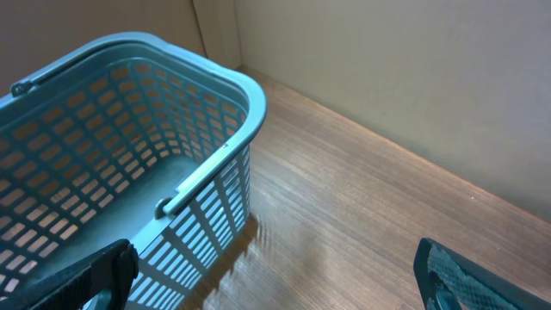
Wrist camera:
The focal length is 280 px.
How much does the wrist need to advance for the fingertips to be even with the basket located at (202, 62)? -> 295 mm ahead.
is the basket located at (202, 62) on the gripper's right side
(Y/N) -> N
